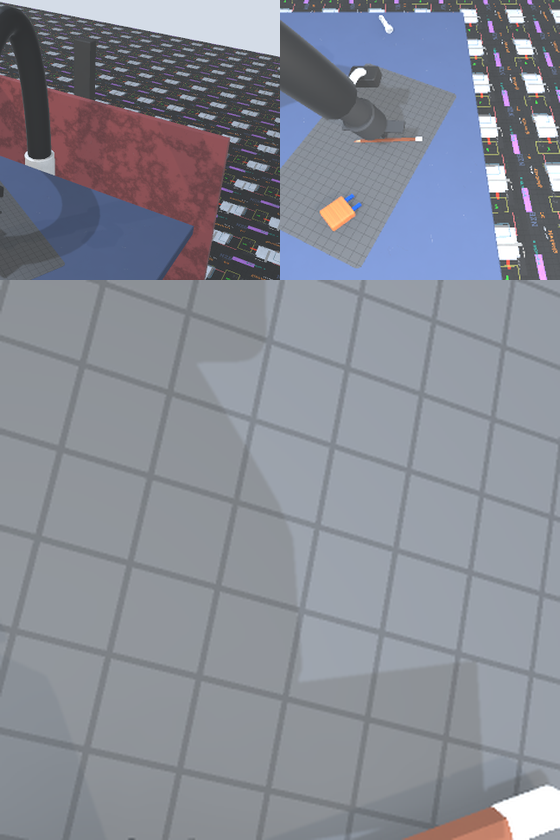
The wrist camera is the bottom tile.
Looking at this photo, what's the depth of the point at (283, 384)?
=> It's 14.6 centimetres away.
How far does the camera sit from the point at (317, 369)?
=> I'd say 15.0 centimetres.
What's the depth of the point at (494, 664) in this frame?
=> It's about 15.1 centimetres away.
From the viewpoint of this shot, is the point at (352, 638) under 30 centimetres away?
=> Yep.
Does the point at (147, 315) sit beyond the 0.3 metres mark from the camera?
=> Nope.
